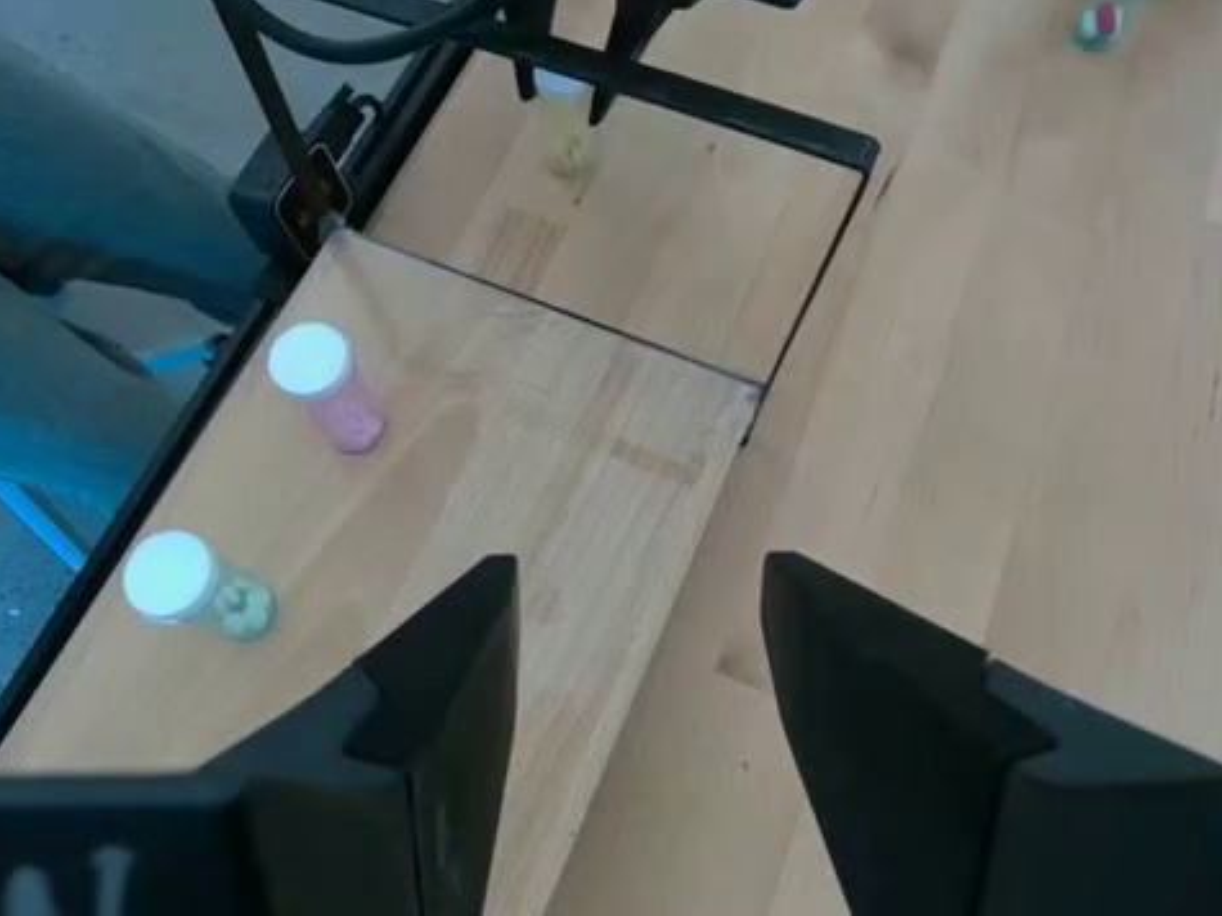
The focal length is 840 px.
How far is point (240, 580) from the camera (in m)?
0.302
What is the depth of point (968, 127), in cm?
42.4
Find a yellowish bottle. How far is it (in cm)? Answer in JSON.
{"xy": [564, 147], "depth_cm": 43.3}
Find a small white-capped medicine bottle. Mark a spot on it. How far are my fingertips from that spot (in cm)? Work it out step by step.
Where the fingertips would meet: at (643, 590), depth ≈ 10.9 cm
Small white-capped medicine bottle: at (183, 585), depth ≈ 24.9 cm
Forward = object depth - fingertip depth = 24.9 - 10.9 = 14.0 cm
Right of the fingertips ≈ -12.3 cm
Down from the fingertips ≈ 2.2 cm
Straight-line distance = √(forward² + right² + down²) = √(14.0² + (-12.3)² + 2.2²) = 18.8 cm
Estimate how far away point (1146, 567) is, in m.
0.340
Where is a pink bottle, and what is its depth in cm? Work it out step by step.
Position in the image: (315, 366)
Opposite edges: (307, 410), (354, 365)
Size in pixels = √((354 - 307)² + (410 - 365)²) = 65 px
True size ≈ 2.1 cm
Distance = focal length · true size / size in pixels = 840 · 2.1 / 65 = 27.1 cm
